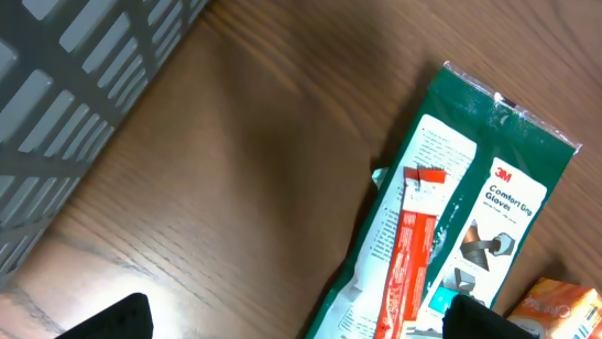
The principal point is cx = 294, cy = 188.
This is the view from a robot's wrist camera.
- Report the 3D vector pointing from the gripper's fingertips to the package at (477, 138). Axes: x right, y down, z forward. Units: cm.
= (14.2, -7.2, 18.1)
